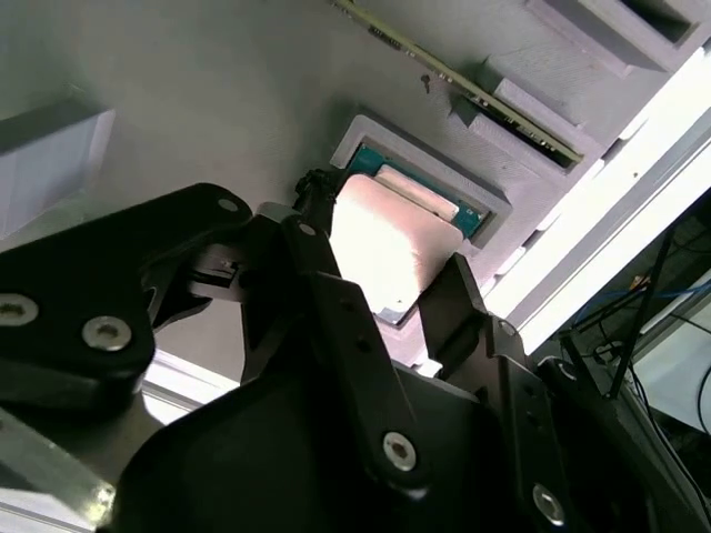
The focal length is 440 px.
**Can you tell how far the point at column 124, row 352 is from the camera?**
6.3 centimetres

**Tell me how far into the scene the point at column 527, row 100 sits, measured from the camera.**
11.2 centimetres

**Does the point at column 484, row 263 appear deeper in the image than the point at column 197, row 479? Return a boolean.**
true

